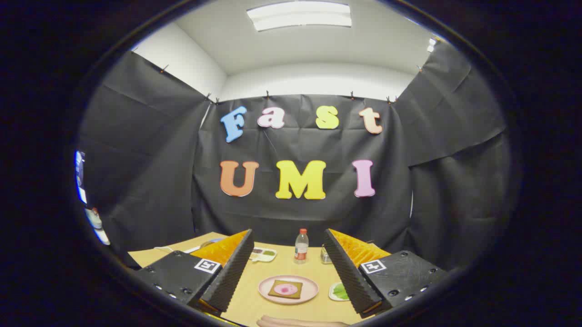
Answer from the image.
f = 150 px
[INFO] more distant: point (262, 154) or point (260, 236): point (262, 154)
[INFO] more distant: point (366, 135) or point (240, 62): point (240, 62)
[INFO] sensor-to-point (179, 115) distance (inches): 35.2
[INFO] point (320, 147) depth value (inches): 43.2
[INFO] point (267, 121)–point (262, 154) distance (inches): 13.6
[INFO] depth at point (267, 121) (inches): 46.8
